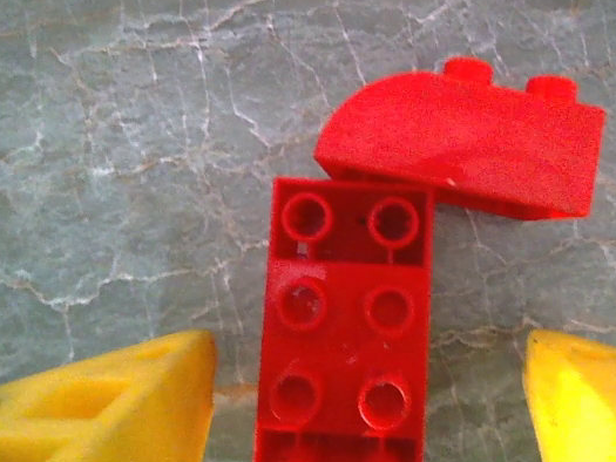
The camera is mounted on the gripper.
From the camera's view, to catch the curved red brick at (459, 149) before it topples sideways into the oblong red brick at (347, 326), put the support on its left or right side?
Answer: Left
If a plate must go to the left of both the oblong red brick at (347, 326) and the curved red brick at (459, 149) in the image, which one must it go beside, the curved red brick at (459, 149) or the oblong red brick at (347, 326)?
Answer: The oblong red brick
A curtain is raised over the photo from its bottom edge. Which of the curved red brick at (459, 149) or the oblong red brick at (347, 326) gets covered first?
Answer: The oblong red brick
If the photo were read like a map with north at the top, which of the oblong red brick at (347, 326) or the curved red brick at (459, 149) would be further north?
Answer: The curved red brick
